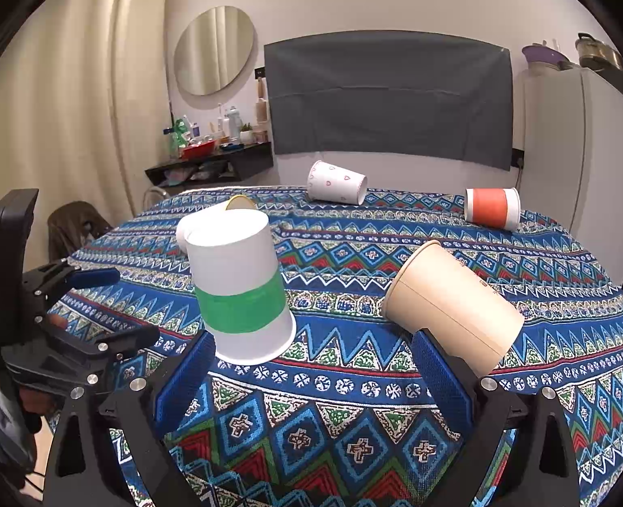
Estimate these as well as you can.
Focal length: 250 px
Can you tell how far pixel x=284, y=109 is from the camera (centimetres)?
103.6
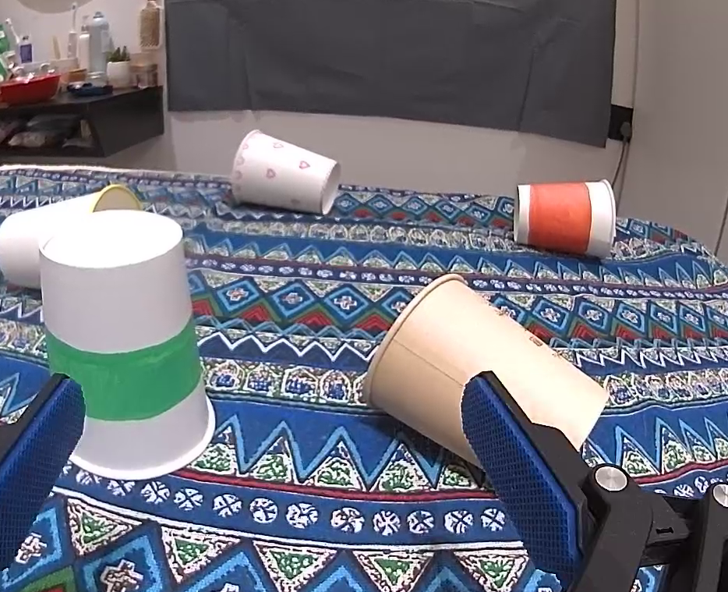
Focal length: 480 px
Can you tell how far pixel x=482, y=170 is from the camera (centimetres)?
112.4
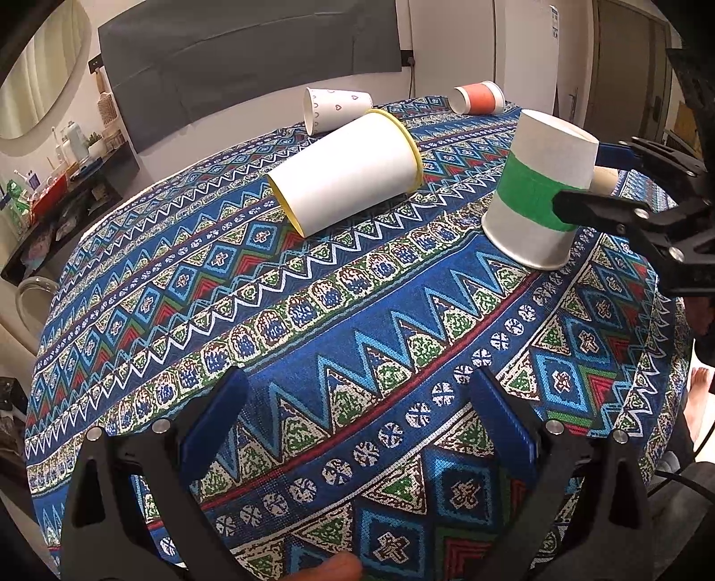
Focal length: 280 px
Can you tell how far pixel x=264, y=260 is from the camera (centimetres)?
17.9
